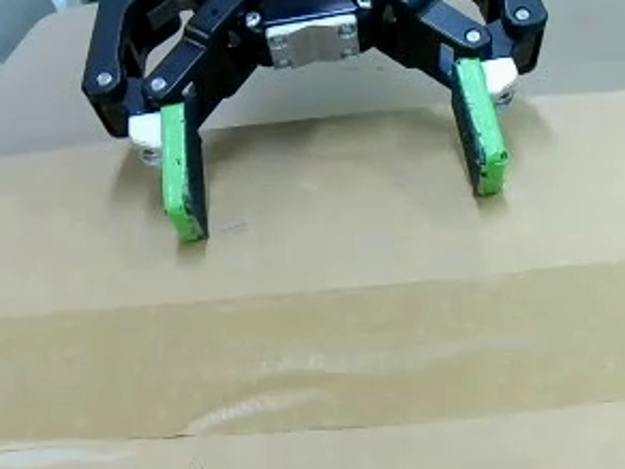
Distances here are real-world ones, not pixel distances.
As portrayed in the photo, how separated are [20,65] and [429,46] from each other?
504 millimetres

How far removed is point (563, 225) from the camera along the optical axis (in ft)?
0.718

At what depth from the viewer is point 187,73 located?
0.239 m

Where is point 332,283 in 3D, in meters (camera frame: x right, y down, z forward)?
(0.006, 0.014, 0.213)

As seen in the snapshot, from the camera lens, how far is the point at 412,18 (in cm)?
24.3

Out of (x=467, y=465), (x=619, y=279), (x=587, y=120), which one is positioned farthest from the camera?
(x=587, y=120)

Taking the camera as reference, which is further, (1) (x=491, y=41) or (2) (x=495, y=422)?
(1) (x=491, y=41)

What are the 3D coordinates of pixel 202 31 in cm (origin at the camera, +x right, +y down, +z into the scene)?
(-3.6, -6.5, 24.2)

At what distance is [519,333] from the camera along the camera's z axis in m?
0.189

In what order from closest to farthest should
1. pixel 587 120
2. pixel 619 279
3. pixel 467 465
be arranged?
pixel 467 465, pixel 619 279, pixel 587 120

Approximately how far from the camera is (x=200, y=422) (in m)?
0.181

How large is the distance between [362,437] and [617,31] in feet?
1.537

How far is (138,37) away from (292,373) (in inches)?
5.23

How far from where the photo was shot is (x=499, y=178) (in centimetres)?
22.8

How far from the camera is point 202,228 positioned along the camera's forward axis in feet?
0.756

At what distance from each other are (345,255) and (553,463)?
0.298ft

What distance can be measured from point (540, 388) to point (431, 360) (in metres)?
0.028

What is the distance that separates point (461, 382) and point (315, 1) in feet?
0.452

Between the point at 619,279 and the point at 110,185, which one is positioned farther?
the point at 110,185

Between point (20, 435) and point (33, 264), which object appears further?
point (33, 264)

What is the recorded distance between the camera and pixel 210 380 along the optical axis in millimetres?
191

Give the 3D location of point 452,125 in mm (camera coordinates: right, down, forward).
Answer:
(50, -39, 272)

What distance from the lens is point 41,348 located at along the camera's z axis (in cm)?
20.9
